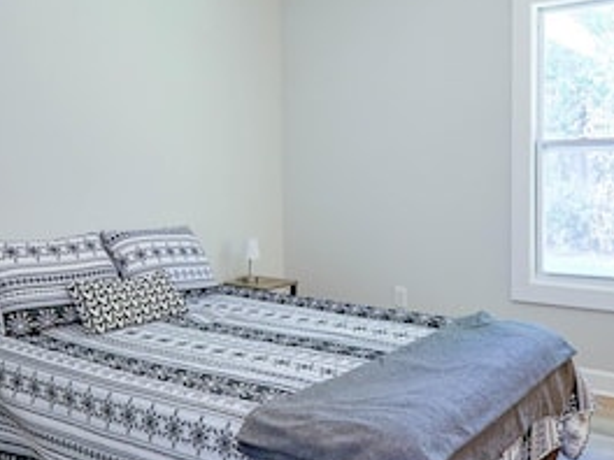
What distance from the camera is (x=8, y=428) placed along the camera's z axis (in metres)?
2.51

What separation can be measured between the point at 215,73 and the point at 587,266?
2.43 m

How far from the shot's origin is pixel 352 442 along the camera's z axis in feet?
5.37

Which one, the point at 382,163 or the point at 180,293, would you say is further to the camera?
the point at 382,163

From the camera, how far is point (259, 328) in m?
2.78

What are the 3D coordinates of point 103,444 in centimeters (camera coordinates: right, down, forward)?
(-67, 70, 215)

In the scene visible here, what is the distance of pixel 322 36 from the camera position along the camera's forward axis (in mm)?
4323

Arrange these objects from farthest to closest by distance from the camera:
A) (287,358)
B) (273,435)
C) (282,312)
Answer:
(282,312)
(287,358)
(273,435)

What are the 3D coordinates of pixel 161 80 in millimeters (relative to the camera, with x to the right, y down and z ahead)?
(-819, -847, 3633)

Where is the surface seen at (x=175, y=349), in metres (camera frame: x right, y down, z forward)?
(-0.50, 0.45, 2.48)

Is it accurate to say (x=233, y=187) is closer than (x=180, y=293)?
No

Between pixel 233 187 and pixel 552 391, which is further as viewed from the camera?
pixel 233 187

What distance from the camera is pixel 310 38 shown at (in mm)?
4376

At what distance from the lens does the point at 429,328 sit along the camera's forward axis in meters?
2.75

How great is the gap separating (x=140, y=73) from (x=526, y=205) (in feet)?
7.34

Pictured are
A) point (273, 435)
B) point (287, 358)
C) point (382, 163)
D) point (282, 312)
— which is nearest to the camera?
point (273, 435)

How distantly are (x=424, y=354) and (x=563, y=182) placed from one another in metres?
1.77

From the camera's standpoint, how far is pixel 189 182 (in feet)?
12.7

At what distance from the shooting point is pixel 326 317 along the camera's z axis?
2.95m

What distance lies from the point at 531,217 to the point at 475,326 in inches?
49.3

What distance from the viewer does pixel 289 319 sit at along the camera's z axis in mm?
2929

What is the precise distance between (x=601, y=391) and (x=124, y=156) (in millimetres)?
2805

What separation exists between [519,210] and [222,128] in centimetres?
184
